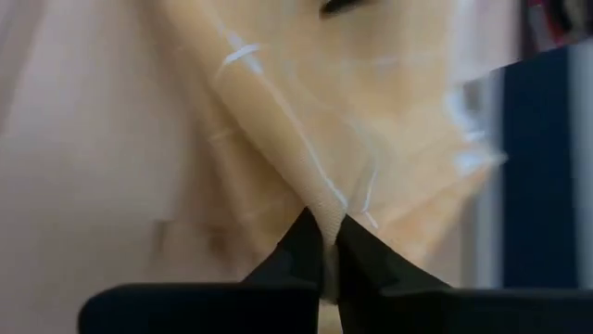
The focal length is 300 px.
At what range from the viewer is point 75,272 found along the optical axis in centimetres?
8.6

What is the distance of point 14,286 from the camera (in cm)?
7.7

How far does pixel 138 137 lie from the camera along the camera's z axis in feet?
0.327

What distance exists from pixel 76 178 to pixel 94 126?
0.054ft

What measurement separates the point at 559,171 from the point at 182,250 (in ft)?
1.054

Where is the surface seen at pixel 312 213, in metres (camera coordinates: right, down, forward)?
(0.005, 0.015, 0.097)

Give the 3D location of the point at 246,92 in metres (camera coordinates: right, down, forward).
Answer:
(-0.021, -0.032, 0.126)

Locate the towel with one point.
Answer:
(319,200)

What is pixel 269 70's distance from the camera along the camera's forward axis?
14.4 cm

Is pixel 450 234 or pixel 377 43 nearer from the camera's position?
pixel 377 43

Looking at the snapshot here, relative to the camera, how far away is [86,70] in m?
0.091

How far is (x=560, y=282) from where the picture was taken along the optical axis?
24.7 cm

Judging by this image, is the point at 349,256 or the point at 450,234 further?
the point at 450,234

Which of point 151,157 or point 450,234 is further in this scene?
point 450,234

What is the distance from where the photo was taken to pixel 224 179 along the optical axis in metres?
0.122

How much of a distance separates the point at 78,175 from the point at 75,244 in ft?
0.066

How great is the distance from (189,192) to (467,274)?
29.3 centimetres

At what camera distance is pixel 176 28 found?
11.1 cm
